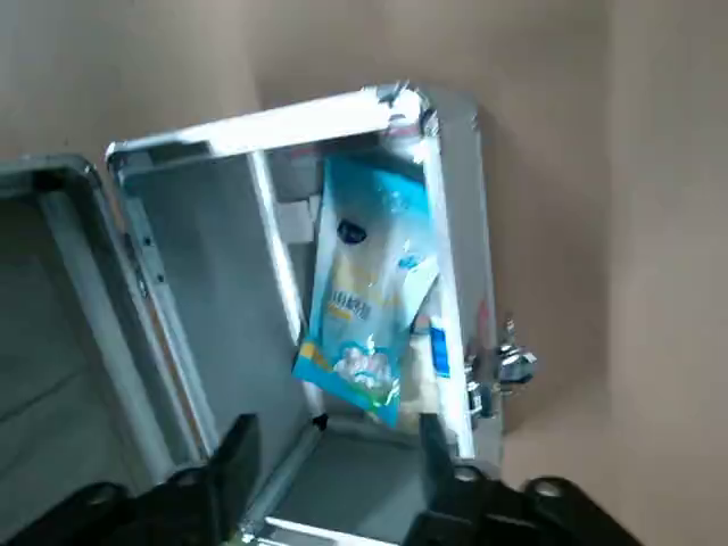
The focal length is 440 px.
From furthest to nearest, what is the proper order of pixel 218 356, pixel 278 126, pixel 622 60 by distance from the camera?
pixel 218 356 > pixel 622 60 > pixel 278 126

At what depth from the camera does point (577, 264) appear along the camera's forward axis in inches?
10.40

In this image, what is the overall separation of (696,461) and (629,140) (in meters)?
0.211

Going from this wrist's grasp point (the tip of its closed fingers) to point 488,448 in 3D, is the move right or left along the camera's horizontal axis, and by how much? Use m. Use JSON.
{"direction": "right", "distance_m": 0.078}

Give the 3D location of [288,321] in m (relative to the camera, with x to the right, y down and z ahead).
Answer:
(-0.060, 0.036, 0.344)

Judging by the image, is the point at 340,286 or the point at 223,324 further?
the point at 340,286

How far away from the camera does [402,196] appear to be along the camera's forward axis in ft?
0.919

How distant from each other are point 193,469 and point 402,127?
12.4 centimetres

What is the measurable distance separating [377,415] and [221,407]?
11.7 cm

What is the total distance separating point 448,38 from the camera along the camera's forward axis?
0.803 ft

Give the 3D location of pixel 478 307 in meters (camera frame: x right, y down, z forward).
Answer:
(0.056, 0.016, 0.220)

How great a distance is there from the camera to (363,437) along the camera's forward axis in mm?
352

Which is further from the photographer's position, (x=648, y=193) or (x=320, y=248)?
(x=320, y=248)

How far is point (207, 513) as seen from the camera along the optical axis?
3.50 inches

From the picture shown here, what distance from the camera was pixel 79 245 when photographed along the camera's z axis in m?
0.221

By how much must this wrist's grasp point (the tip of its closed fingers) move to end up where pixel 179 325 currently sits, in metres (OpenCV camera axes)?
(-0.096, -0.026, 0.091)

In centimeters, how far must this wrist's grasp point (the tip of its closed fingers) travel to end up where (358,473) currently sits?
17.9

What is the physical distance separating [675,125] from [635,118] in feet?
0.062

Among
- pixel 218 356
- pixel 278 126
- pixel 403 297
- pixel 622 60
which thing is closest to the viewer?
pixel 278 126

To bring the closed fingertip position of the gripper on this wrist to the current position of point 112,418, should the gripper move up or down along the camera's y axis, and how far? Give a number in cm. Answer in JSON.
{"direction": "down", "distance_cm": 2.5}

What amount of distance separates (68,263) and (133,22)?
0.642 feet

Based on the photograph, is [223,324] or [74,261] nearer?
[74,261]

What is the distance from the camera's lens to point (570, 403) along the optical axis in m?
0.298

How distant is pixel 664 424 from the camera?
28.1cm

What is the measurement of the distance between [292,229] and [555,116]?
185mm

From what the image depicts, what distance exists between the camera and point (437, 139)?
152 millimetres

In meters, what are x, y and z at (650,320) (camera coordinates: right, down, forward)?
(0.170, 0.027, 0.261)
